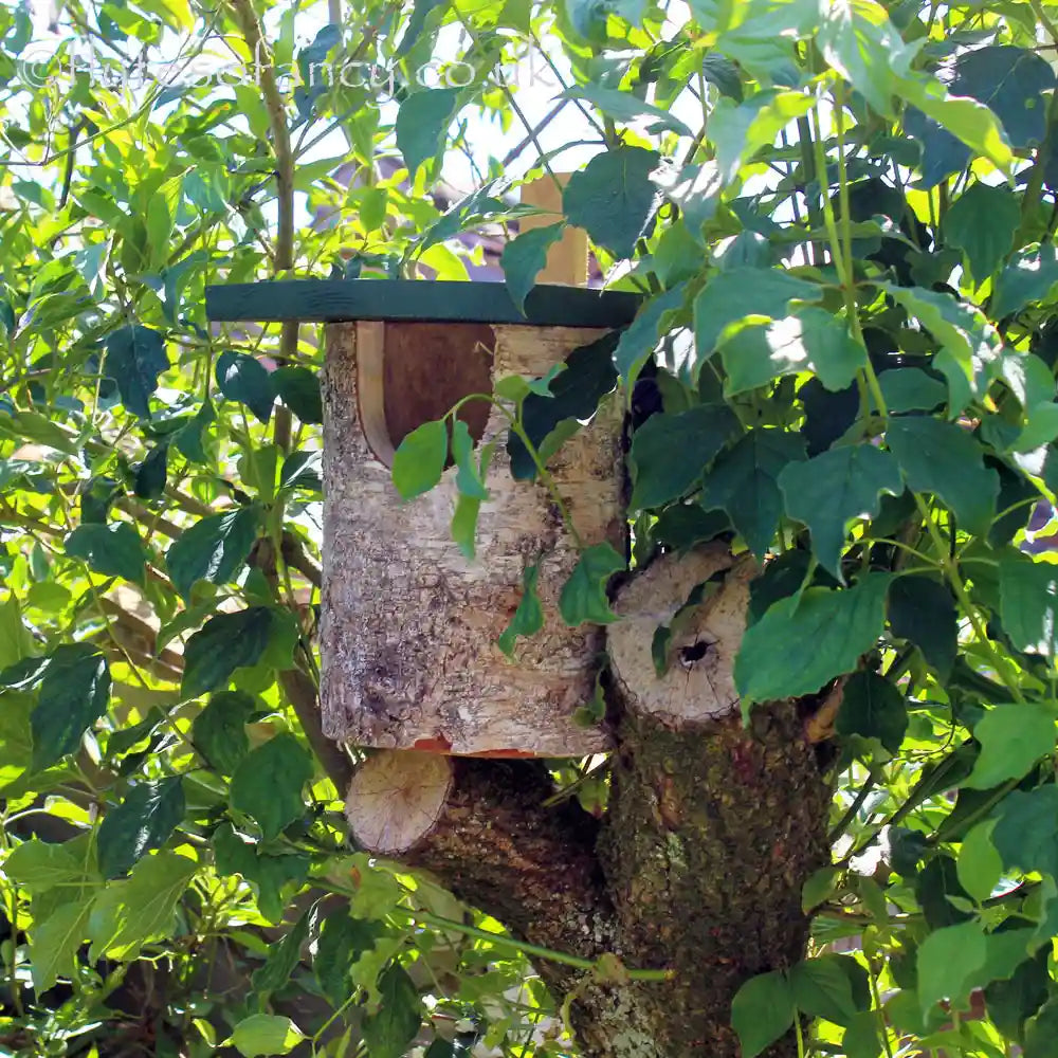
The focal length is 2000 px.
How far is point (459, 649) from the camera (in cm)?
105.7
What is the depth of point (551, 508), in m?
1.071
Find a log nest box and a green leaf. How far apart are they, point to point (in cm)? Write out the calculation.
Log nest box: at (409, 550), depth ~ 106.7 cm
Green leaf: at (809, 640), depth ~ 84.2 cm
Gap across the image ~ 18.5 cm
Depth gap = 106.7 - 84.2 = 22.5 cm
Total distance = sqrt(gap across the image**2 + depth gap**2) = sqrt(18.5**2 + 22.5**2) = 29.1 cm
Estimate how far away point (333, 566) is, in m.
1.107
